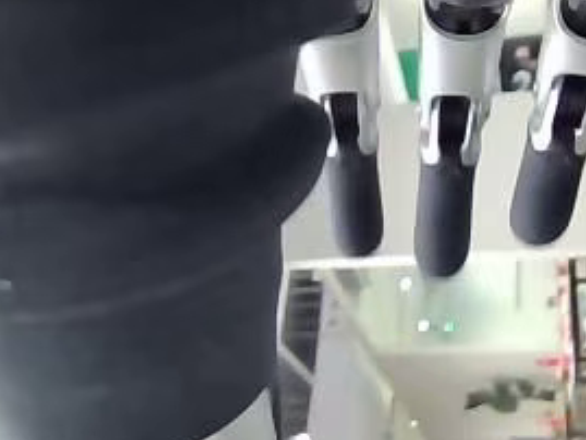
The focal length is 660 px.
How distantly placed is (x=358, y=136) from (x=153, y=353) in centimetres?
8.7

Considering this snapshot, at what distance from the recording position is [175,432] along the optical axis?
0.098 meters

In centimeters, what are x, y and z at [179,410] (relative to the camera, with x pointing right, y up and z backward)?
(-1.5, -2.6, -9.4)

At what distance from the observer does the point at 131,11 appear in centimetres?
5.0

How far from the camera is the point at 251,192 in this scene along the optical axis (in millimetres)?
69

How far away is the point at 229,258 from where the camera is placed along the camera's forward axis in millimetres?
76

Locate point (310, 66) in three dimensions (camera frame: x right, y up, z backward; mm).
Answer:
(4, 33, -147)

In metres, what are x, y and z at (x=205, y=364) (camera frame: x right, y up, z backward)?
(-0.011, -0.019, -0.090)

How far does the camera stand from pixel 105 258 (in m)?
0.067

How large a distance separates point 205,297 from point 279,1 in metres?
0.038

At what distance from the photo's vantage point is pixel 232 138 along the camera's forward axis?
0.065m

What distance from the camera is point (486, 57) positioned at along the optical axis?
15.0 centimetres

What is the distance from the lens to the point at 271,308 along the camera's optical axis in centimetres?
9.3

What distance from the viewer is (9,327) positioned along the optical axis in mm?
73
